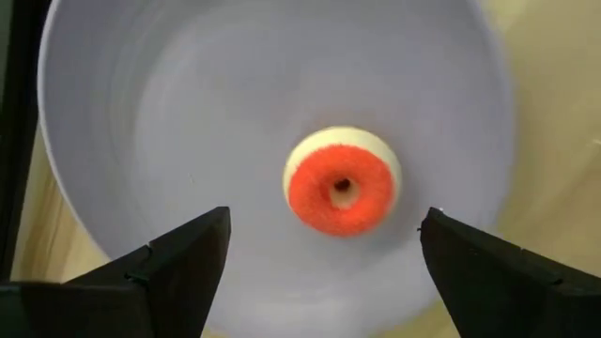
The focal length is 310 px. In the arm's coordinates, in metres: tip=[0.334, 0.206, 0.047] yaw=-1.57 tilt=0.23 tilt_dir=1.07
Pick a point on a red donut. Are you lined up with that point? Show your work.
Red donut: pixel (343, 183)
Going straight down, the gripper lands at: (335, 209)
Error right in the image ≈ 0.003 m
Error up in the image ≈ 0.011 m
Image right, in the arm's axes = (cos(yaw), sin(yaw)) = (cos(-1.57), sin(-1.57)) = (0.001, -1.000)
Image up, in the arm's axes = (-sin(yaw), cos(yaw)) = (1.000, 0.001)
Move = error right × image right + error up × image up = 0.003 × (0.001, -1.000) + 0.011 × (1.000, 0.001) = (0.011, -0.003) m
Target = tip + move = (0.334, 0.206) + (0.011, -0.003) = (0.345, 0.203) m
Length of the move = √(0.011² + (-0.003)²) = 0.011 m
Lined up (within 0.02 m)? 0.011 < 0.02, so yes
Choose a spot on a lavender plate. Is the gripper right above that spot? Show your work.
Lavender plate: pixel (189, 113)
Going straight down, the gripper lands at: (335, 209)
Error right in the image ≈ -0.073 m
Error up in the image ≈ 0.038 m
Image right, in the arm's axes = (cos(yaw), sin(yaw)) = (cos(-1.57), sin(-1.57)) = (0.001, -1.000)
Image up, in the arm's axes = (-sin(yaw), cos(yaw)) = (1.000, 0.001)
Move = error right × image right + error up × image up = -0.073 × (0.001, -1.000) + 0.038 × (1.000, 0.001) = (0.038, 0.073) m
Target = tip + move = (0.334, 0.206) + (0.038, 0.073) = (0.372, 0.279) m
Length of the move = √(0.038² + 0.073²) = 0.082 m
Lined up (within 0.02 m)? 0.082 ≥ 0.02, so no
